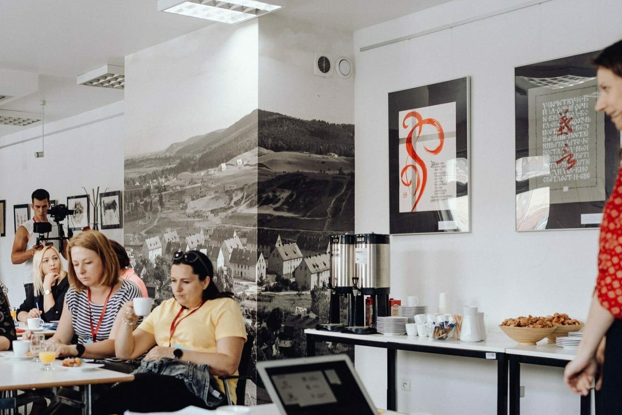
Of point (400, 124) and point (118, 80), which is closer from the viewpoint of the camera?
point (400, 124)

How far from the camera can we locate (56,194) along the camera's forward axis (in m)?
9.73

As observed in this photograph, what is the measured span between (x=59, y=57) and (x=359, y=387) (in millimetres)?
5418

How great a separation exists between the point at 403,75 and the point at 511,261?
1.53 metres

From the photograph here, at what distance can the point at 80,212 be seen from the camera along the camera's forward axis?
9157 millimetres

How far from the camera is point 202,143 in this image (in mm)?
5958

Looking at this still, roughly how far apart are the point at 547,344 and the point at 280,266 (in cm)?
194

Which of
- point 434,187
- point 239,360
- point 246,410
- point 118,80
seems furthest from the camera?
point 118,80

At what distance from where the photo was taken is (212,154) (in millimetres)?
5859

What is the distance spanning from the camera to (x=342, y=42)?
602cm

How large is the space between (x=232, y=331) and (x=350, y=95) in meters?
2.83

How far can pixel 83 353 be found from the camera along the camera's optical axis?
397 centimetres

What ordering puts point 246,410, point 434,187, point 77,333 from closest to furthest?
1. point 246,410
2. point 77,333
3. point 434,187

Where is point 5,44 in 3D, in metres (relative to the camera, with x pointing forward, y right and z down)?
(6.35, -2.40, -1.28)

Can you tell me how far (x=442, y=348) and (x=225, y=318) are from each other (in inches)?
52.2

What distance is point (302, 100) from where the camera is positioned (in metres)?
5.77

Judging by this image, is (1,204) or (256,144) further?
(1,204)

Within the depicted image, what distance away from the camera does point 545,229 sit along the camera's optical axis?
4.76 m

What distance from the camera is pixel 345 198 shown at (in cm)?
594

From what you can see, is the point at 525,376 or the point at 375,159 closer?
the point at 525,376

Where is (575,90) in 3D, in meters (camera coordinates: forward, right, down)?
(4.67, 1.48, -0.65)

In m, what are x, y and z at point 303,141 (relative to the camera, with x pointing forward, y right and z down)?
(5.75, -0.05, -0.46)

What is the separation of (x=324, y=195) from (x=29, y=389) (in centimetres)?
312
